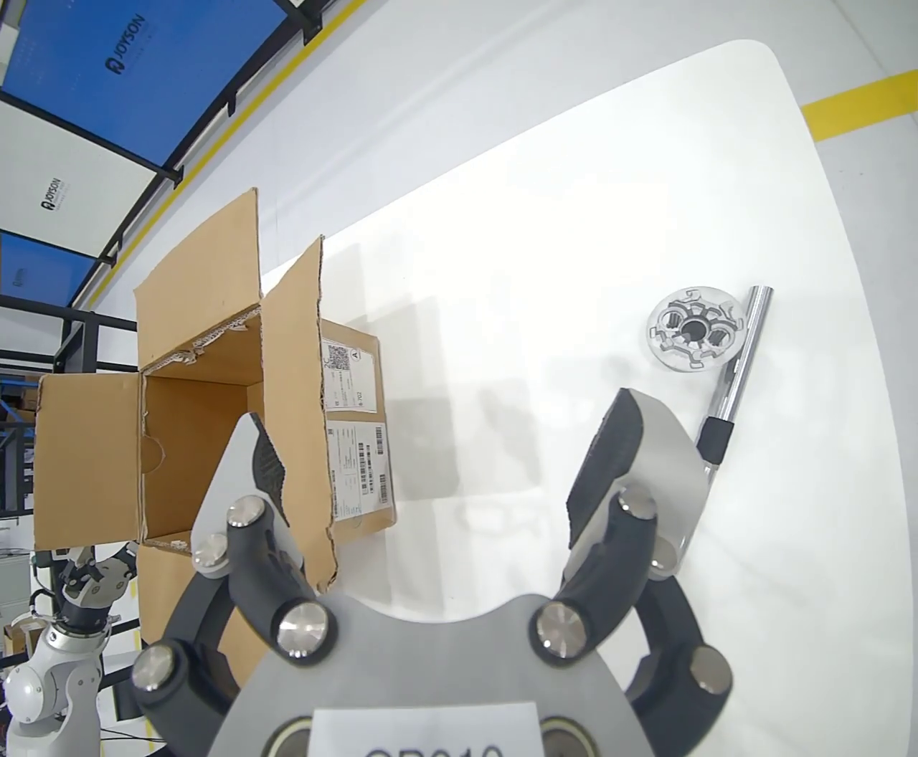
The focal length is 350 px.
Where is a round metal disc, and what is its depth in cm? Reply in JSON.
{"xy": [692, 330], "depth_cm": 23.2}
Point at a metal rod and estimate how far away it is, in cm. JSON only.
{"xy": [731, 373], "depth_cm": 25.7}
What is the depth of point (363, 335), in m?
0.427
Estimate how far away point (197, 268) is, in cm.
37.0
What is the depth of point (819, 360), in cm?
23.5
